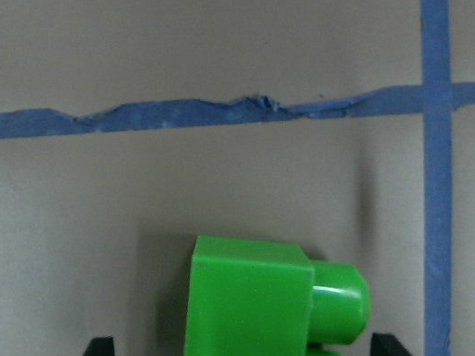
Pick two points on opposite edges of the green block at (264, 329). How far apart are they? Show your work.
Physical size ~ 5.5 cm
Edges: (187, 323), (355, 337)
Size in pixels = sqrt((355 - 187)**2 + (337 - 323)**2) = 169 px
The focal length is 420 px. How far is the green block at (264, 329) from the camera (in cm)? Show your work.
Distance from the camera = focal length * physical size / size in pixels = 420 * 5.5 / 169 = 13.7 cm
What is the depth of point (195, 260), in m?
0.127
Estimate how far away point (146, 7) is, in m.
0.151
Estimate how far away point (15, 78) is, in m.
0.155
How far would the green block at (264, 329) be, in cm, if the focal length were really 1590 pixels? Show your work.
Distance from the camera = focal length * physical size / size in pixels = 1590 * 5.5 / 169 = 51.7 cm
